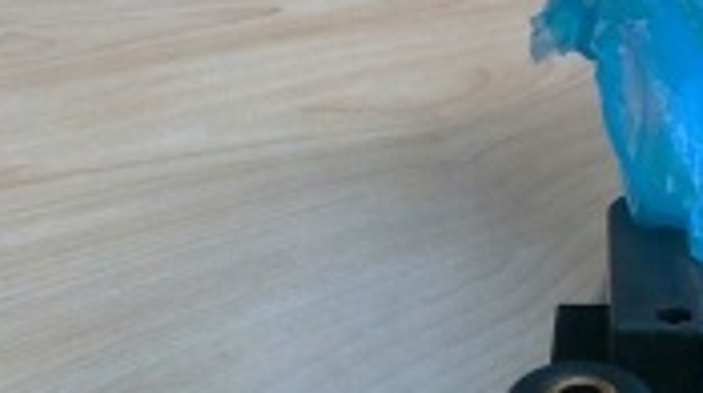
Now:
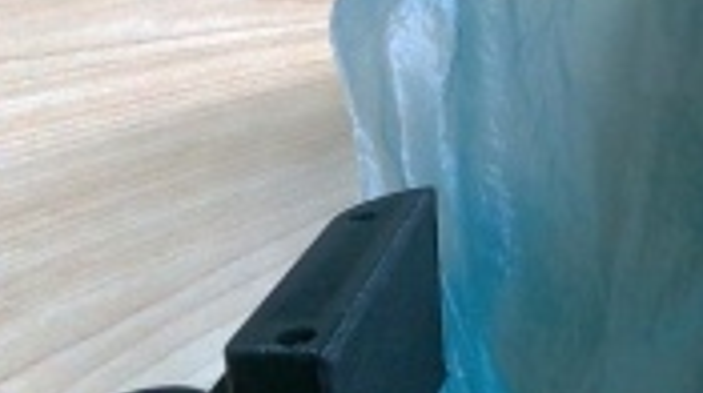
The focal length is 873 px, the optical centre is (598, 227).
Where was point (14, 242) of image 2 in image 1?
[82, 362]
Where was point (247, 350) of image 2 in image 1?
on the gripper
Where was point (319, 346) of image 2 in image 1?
on the gripper
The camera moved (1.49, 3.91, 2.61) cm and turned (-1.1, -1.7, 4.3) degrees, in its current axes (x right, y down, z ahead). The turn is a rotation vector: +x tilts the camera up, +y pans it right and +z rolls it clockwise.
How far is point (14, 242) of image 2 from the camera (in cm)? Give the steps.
Same point in image 1: (82, 362)
Lens distortion: too large to triangulate
Depth by eye ≈ 21.7 cm
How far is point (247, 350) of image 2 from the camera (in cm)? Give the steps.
Same point in image 1: it moves with the camera, so can't triangulate
Depth by eye ≈ 7.1 cm
